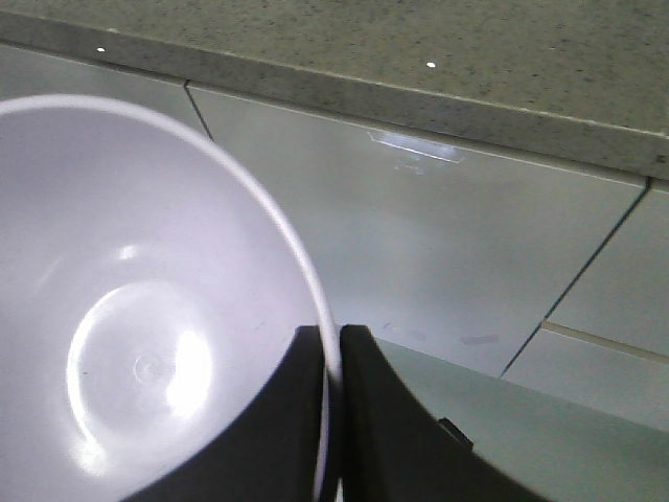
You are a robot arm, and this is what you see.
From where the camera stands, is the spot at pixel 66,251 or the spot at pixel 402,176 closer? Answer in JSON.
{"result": "spot at pixel 66,251"}
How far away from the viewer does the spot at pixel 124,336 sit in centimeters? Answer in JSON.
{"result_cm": 15.9}
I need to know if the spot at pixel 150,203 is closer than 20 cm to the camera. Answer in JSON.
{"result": true}
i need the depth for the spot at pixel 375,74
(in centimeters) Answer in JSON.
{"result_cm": 37.7}
